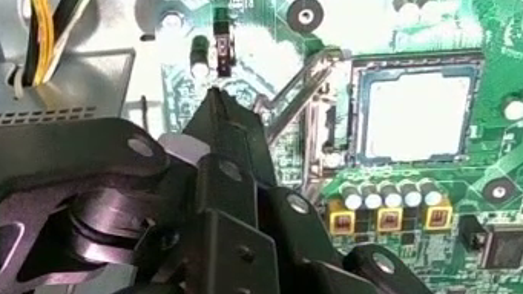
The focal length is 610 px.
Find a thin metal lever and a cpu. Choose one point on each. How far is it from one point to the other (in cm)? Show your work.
Thin metal lever: at (296, 97), depth: about 21.3 cm
Cpu: at (416, 112), depth: about 20.9 cm
Gap across the image: about 4.1 cm
Depth gap = 21.3 - 20.9 = 0.4 cm
Distance = sqrt(gap across the image^2 + depth gap^2) = sqrt(4.1^2 + 0.4^2) = 4.1 cm
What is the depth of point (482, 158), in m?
0.225
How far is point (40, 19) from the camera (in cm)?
17.4
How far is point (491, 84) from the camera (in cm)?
20.8
